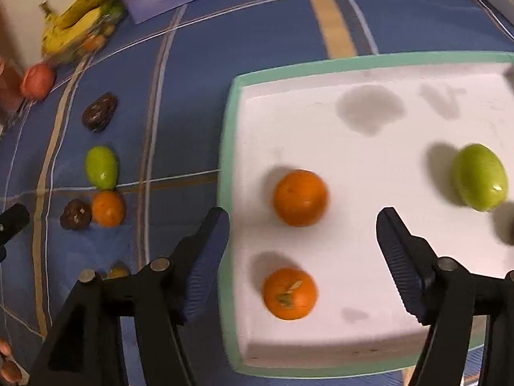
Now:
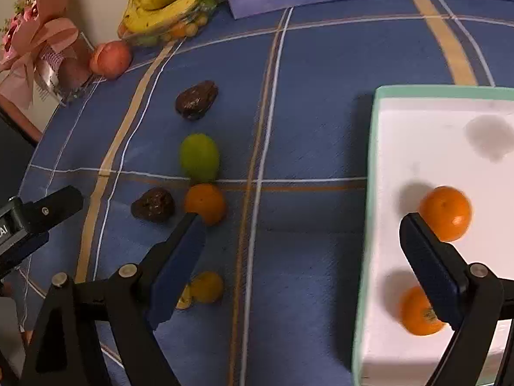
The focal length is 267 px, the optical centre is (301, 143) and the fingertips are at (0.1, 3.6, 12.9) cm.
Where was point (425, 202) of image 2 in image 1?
[276, 188]
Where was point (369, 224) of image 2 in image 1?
[228, 214]
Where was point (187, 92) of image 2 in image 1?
[89, 107]
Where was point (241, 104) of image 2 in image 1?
[135, 111]
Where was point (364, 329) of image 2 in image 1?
[239, 312]
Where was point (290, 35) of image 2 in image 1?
[177, 34]
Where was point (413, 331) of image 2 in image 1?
[276, 315]
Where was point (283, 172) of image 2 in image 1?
[166, 170]
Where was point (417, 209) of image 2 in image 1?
[272, 195]
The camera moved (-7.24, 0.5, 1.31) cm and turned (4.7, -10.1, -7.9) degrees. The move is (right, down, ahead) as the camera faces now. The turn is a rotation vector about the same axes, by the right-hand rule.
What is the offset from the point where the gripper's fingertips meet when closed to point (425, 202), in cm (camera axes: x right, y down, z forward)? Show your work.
Same point in image 1: (276, 188)
Lens distortion: too large to triangulate
Depth ≈ 15.6 cm
Right of the camera ≈ 8.1 cm
Down from the camera ≈ 3.8 cm
Offset = (right, down, depth) − fingertips = (8.1, 3.8, 15.6) − (0.1, 3.6, 12.9) = (8.0, 0.2, 2.7) cm
Between the fingers? no
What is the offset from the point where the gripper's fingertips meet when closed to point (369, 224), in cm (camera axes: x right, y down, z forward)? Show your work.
Same point in image 1: (228, 214)
Lens distortion: too large to triangulate
Depth ≈ 15.7 cm
Right of the camera ≈ 4.2 cm
Down from the camera ≈ 5.0 cm
Offset = (right, down, depth) − fingertips = (4.2, 5.0, 15.7) − (0.1, 3.6, 12.9) = (4.1, 1.4, 2.8) cm
Between the fingers? no
